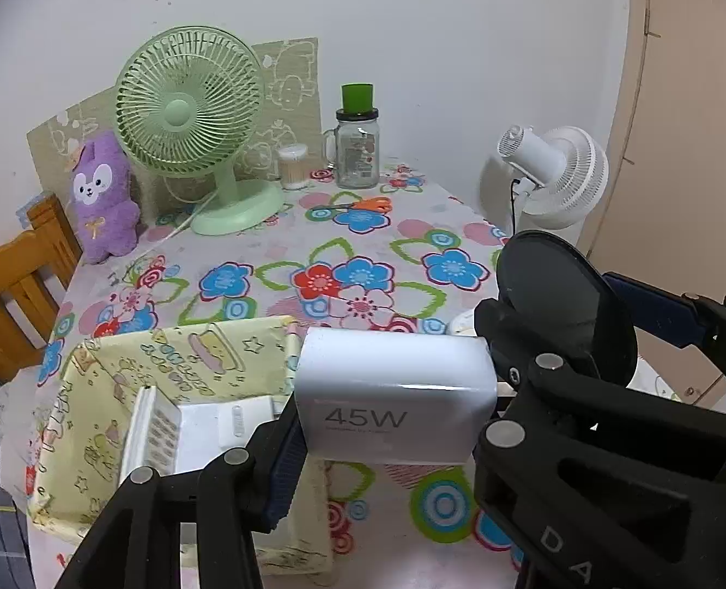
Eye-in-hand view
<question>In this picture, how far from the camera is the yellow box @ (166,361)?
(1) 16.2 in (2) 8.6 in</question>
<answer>2</answer>
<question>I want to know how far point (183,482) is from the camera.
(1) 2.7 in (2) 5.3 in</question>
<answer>1</answer>
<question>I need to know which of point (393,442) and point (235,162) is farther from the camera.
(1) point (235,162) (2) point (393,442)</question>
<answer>1</answer>
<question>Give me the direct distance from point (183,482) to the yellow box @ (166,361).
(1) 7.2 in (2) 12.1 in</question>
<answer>1</answer>
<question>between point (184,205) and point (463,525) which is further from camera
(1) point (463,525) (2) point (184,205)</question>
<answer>2</answer>
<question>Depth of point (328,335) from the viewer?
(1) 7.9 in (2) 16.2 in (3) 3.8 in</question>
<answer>3</answer>
